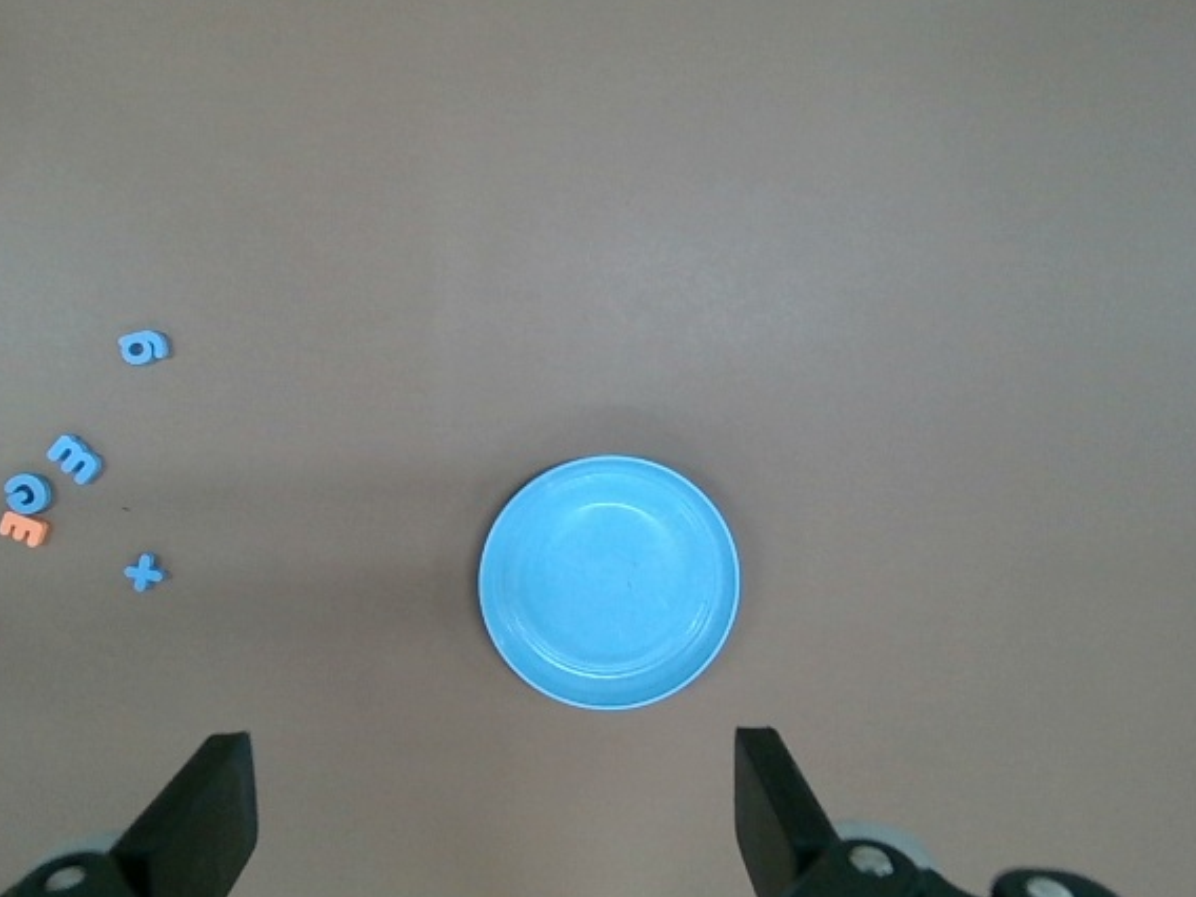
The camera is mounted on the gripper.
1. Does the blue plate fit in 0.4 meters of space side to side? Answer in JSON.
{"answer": true}
